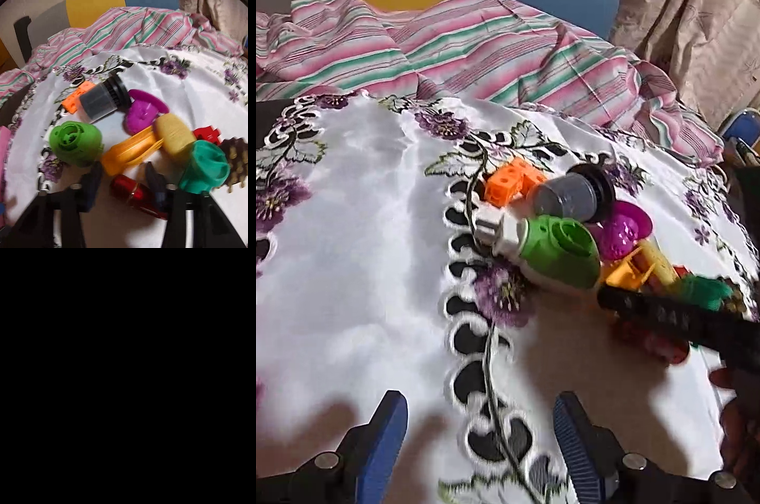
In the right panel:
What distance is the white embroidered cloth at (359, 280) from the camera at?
Maybe 18.5 cm.

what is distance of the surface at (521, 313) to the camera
Maybe 21.0 cm.

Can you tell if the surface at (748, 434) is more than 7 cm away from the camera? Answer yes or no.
Yes.

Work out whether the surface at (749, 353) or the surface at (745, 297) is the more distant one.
My answer is the surface at (745, 297).

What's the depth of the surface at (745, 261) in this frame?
Looks like 46.7 cm.

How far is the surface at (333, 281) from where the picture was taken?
I'd say 17.8 cm.

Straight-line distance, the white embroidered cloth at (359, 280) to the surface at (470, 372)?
8.8 cm

